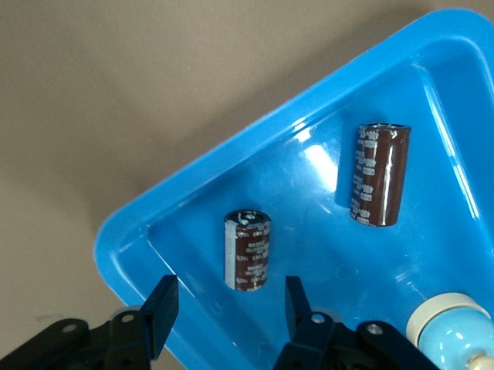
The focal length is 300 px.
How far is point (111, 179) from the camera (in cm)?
19.6
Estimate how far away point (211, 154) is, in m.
0.164
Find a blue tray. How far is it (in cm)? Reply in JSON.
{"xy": [255, 146], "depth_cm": 16.4}
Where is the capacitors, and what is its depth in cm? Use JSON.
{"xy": [248, 250], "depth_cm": 18.4}
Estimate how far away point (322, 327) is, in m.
0.109
